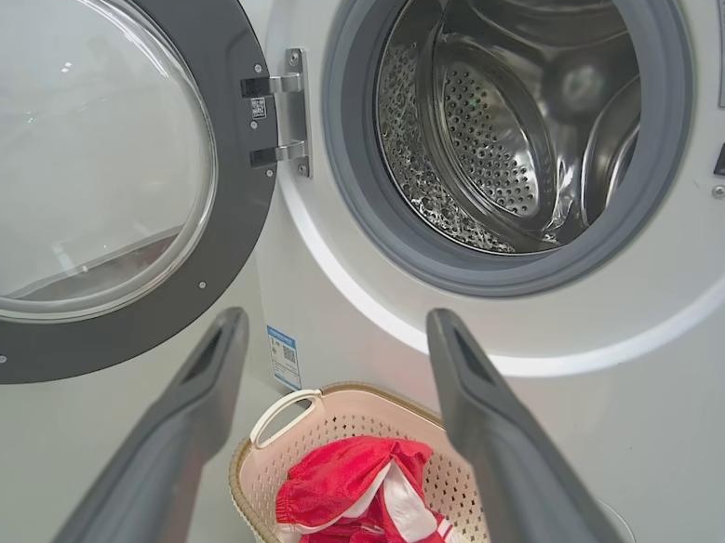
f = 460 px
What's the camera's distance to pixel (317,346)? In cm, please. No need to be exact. 63 centimetres
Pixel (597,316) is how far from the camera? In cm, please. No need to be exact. 41 centimetres
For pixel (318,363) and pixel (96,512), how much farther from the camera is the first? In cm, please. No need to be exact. 59 centimetres
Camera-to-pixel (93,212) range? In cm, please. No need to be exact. 39 centimetres
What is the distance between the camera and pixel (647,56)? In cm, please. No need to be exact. 33 centimetres
